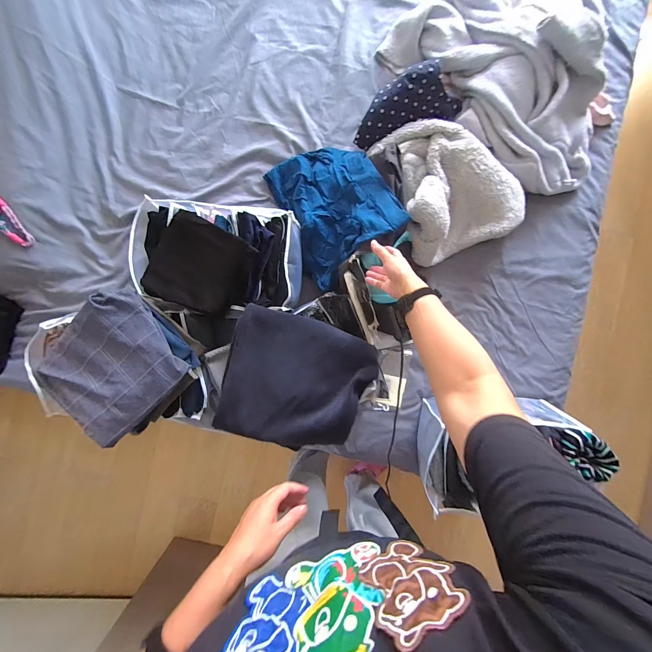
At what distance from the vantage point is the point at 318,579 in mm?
277

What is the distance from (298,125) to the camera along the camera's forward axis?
0.880 meters

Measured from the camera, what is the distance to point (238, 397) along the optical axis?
0.526 meters

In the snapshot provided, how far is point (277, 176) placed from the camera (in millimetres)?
852

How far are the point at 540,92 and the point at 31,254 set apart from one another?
150.8cm

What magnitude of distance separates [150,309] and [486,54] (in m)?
1.127

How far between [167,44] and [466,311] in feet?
4.173

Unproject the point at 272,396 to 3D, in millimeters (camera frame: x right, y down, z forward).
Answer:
(-102, 135, 540)

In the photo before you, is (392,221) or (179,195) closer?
(392,221)

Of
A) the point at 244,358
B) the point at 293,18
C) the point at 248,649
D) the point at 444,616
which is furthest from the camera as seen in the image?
the point at 293,18

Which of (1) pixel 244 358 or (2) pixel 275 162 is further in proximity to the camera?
(2) pixel 275 162

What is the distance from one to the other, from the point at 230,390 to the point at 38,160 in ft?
3.070

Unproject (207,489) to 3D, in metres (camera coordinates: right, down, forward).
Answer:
(-0.581, 0.800, 1.387)

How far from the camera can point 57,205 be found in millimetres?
832

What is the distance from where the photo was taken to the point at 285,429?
53.5cm

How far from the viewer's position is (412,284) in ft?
1.677

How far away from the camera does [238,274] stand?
2.152ft

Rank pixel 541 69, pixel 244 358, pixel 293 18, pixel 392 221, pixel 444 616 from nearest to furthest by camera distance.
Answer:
1. pixel 444 616
2. pixel 244 358
3. pixel 392 221
4. pixel 541 69
5. pixel 293 18

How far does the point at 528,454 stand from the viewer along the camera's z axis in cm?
25.0

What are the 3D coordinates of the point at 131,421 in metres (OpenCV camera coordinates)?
(-0.423, 0.208, 0.616)

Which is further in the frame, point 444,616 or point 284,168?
point 284,168

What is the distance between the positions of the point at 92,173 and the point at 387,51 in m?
1.000

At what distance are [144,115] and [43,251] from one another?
0.517 m
